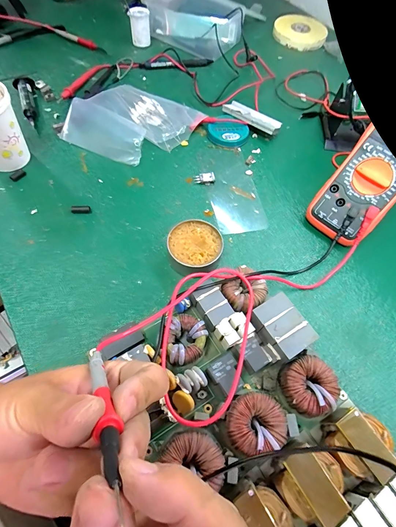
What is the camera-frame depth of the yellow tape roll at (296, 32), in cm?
62.6
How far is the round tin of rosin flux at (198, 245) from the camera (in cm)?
34.4
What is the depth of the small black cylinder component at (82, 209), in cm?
37.2
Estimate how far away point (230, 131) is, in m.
0.449
